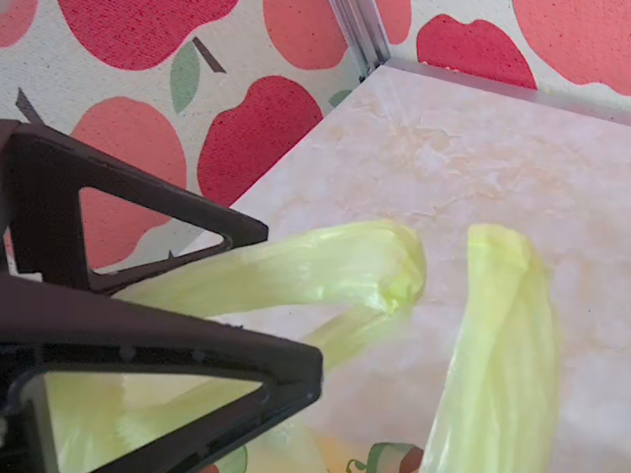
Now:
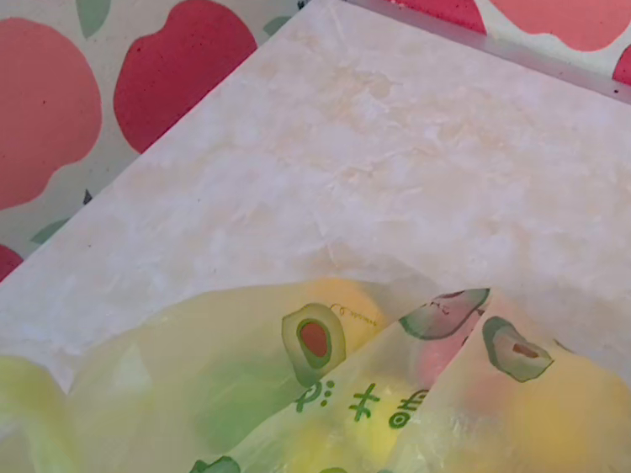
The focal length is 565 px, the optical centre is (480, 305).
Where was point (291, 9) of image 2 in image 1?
[353, 83]
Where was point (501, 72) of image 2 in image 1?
[554, 120]
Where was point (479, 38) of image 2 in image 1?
[530, 93]
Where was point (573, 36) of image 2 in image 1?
[622, 83]
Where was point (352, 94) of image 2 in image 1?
[413, 149]
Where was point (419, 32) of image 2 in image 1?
[474, 91]
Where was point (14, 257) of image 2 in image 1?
hidden
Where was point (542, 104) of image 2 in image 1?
[596, 146]
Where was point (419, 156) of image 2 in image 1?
[480, 199]
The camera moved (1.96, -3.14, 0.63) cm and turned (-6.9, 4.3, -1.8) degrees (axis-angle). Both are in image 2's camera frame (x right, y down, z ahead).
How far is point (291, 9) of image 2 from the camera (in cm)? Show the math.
In image 1: (353, 83)
Lens distortion: small, but non-square pixels can throw off triangulation
Estimated depth: about 70.9 cm
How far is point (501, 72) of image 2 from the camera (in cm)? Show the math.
In image 1: (554, 120)
Lens distortion: small, but non-square pixels can throw off triangulation
Estimated depth: about 55.9 cm
